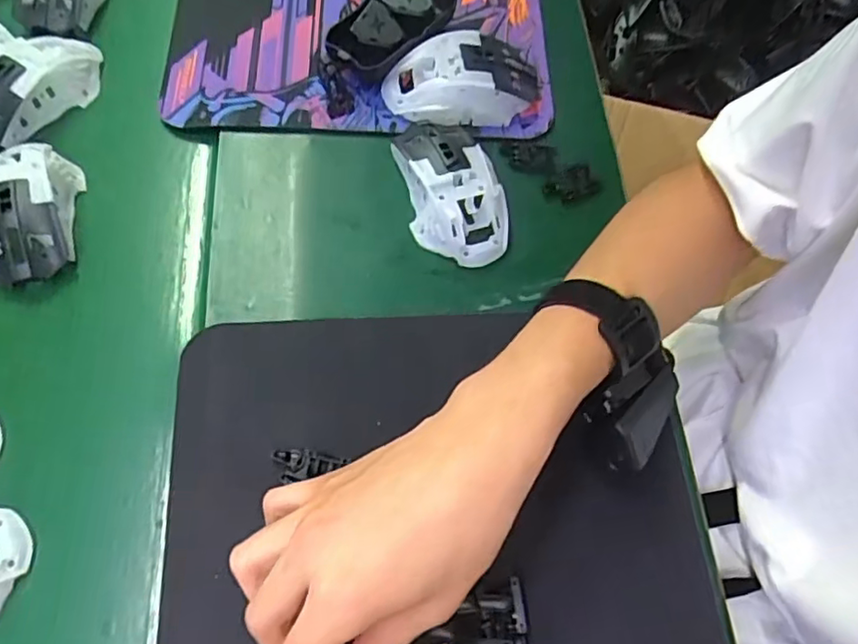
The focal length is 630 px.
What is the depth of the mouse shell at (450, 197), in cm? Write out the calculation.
Opposite edges: (436, 126), (471, 268)
Real size ≈ 10.1 cm
Size in pixels = √((471 − 436)² + (268 − 126)²) = 146 px
Depth = focal length × real size / size in pixels = 630 × 10.1 / 146 = 43.6 cm
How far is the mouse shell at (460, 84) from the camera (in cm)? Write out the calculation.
Opposite edges: (381, 83), (540, 83)
Real size ≈ 11.9 cm
Size in pixels = 540 − 381 = 159 px
Depth = focal length × real size / size in pixels = 630 × 11.9 / 159 = 47.2 cm
